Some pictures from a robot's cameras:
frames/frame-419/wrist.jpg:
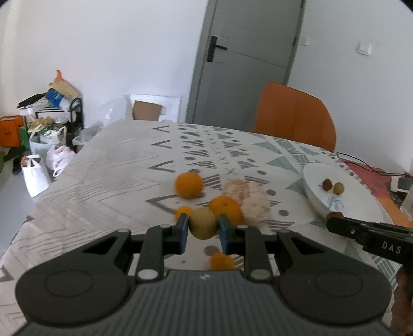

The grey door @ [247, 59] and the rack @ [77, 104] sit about 1.54 m from each other.
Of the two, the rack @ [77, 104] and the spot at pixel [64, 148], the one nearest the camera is the spot at pixel [64, 148].
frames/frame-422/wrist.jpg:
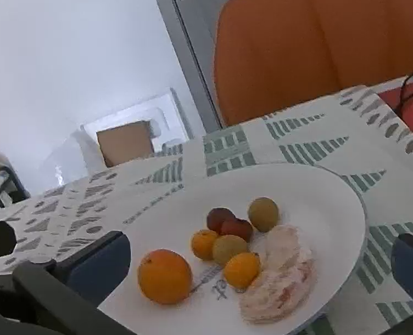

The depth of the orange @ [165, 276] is 0.28 m.
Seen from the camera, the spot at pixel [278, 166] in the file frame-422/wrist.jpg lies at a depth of 0.35 m.
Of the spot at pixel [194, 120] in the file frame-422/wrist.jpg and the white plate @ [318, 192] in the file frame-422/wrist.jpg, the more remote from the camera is the spot at pixel [194, 120] in the file frame-422/wrist.jpg.
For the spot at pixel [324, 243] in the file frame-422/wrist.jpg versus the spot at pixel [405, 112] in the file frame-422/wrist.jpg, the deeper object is the spot at pixel [405, 112] in the file frame-422/wrist.jpg.
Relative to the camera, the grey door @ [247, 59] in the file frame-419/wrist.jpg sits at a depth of 1.42 m.
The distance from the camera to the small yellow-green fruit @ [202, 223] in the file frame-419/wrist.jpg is 0.14 m.
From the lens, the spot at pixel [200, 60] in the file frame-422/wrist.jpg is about 1.69 m away.
